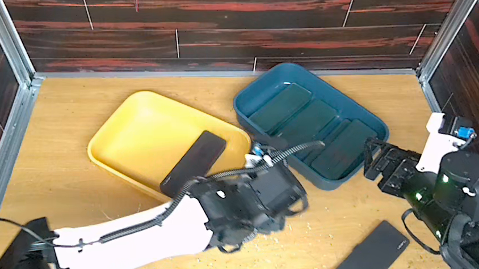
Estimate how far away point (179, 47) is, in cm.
118.2
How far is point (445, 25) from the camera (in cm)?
110.4
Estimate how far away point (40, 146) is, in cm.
107.2
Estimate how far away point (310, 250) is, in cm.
89.5
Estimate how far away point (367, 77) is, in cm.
121.9
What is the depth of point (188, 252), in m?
0.535
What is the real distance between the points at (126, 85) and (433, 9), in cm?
85.3
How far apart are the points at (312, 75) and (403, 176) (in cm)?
55.2
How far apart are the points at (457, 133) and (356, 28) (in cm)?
61.1
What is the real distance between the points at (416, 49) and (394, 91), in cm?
13.6
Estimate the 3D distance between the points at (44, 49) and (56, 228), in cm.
85.7
